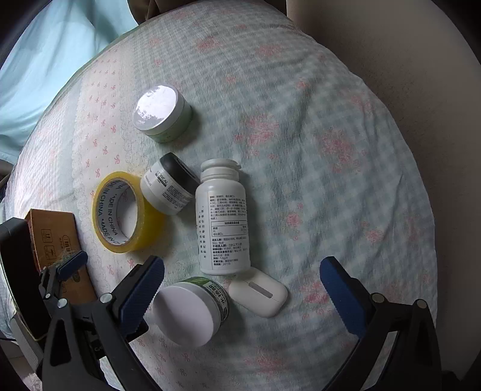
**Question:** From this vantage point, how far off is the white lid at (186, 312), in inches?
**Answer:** ~6 inches

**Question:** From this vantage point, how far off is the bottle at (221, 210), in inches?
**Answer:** ~6 inches

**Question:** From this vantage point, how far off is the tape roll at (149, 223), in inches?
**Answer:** ~7 inches

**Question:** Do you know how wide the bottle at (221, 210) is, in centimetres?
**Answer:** ~5 centimetres

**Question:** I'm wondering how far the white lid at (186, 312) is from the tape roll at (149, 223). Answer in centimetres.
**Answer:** ~10 centimetres

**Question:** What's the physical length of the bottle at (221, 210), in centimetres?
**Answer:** ~11 centimetres

